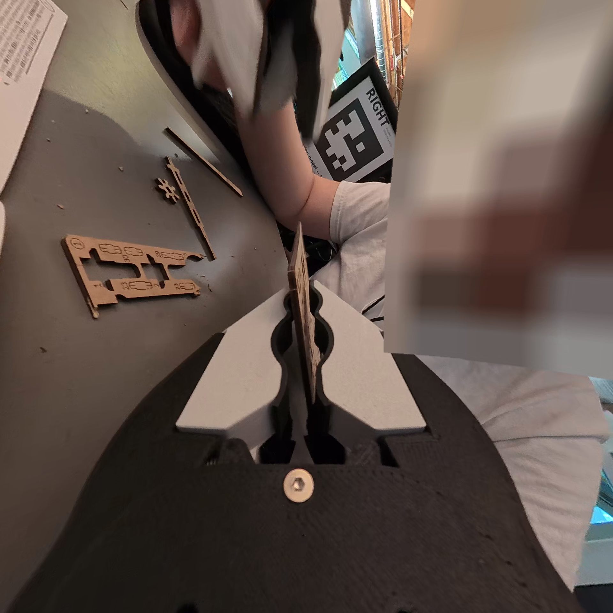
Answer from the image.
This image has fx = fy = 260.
> From the camera, how far is the thin stick near 206,162?
Approx. 9.7 inches
> Between the grey table near 66,381 and the slotted strip near 190,205, what's closest to the camera?
The grey table
> Need the closer of the small gear near 167,190 and the spot at pixel 554,427 to the camera.
The small gear near 167,190
